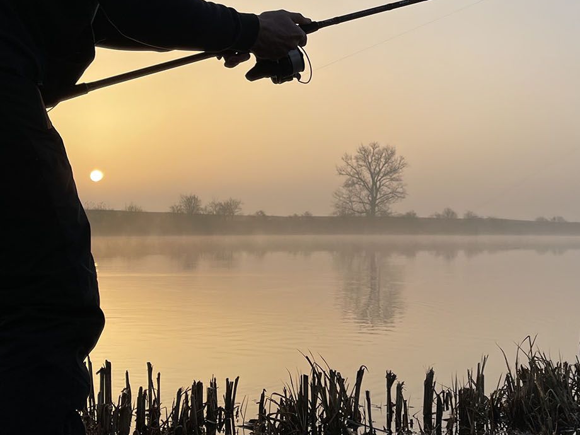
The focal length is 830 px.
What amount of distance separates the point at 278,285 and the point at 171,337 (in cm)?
820

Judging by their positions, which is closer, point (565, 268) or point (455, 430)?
point (455, 430)

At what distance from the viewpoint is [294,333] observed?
1075 centimetres

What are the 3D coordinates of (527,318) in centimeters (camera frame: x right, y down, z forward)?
(374, 160, 1293)

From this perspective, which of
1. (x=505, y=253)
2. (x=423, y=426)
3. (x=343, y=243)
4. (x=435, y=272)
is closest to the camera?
(x=423, y=426)

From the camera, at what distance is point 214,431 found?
551cm

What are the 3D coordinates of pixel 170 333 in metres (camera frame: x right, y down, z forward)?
(-1.45, 1.42, 10.81)

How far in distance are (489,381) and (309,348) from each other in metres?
2.56

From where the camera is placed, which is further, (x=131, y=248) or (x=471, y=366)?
(x=131, y=248)

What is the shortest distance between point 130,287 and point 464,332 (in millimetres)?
8934

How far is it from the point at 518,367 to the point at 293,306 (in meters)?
8.19

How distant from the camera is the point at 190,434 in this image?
5423 mm

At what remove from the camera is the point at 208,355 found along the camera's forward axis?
9.04m

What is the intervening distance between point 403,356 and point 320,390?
3834 mm

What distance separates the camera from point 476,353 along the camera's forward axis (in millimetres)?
9344

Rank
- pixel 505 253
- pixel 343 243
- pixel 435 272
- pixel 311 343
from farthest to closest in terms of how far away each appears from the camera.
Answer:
pixel 343 243, pixel 505 253, pixel 435 272, pixel 311 343

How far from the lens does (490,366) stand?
27.2 ft

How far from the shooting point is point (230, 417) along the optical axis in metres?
5.80

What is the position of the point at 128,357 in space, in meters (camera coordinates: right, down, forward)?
(-1.63, 1.43, 9.06)

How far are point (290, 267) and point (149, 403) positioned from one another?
68.9 feet

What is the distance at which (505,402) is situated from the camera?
19.6ft

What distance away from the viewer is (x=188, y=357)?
898 centimetres
